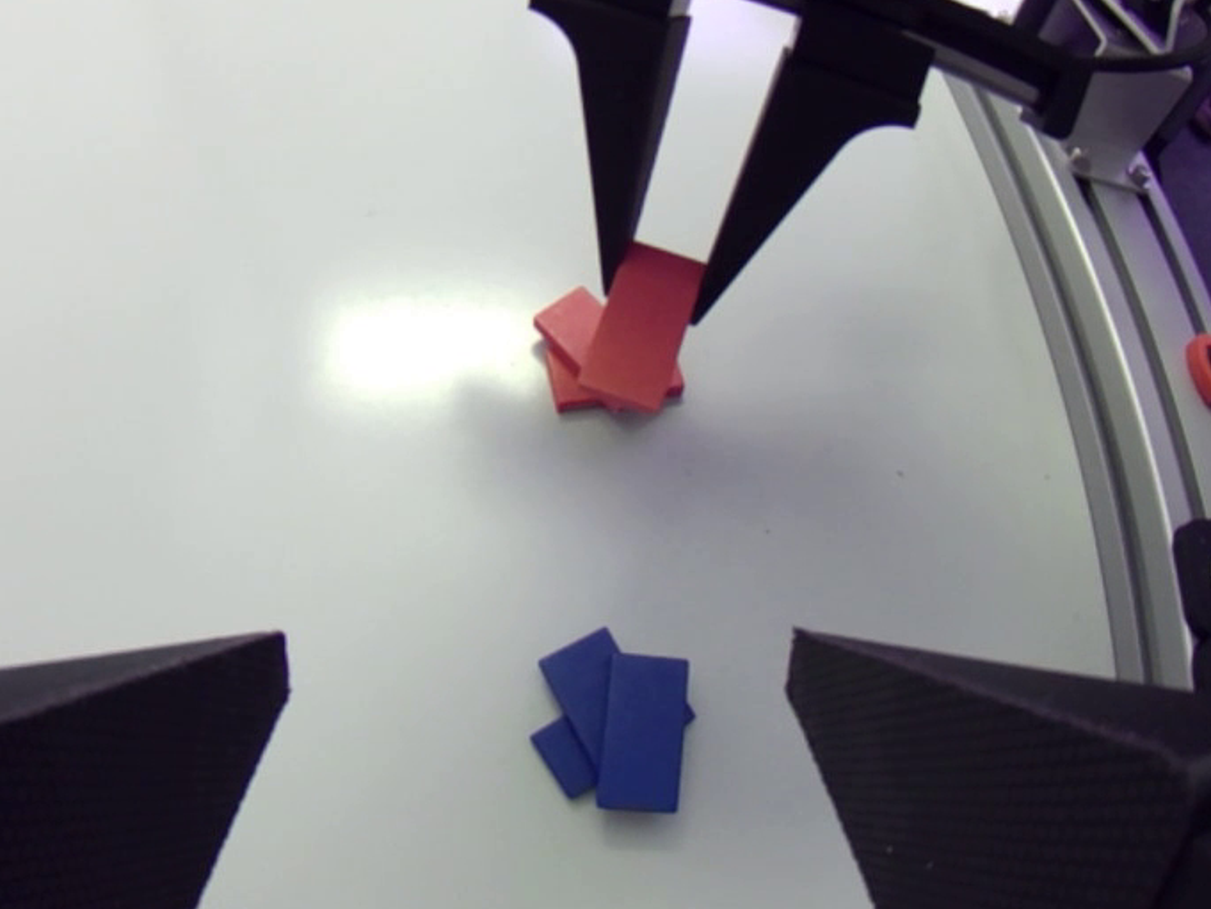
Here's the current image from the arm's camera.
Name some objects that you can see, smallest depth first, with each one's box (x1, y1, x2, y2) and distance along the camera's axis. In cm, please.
blue block: [597, 653, 690, 813]; 19.6 cm
blue block: [530, 719, 596, 800]; 21.0 cm
blue block: [539, 628, 619, 763]; 21.2 cm

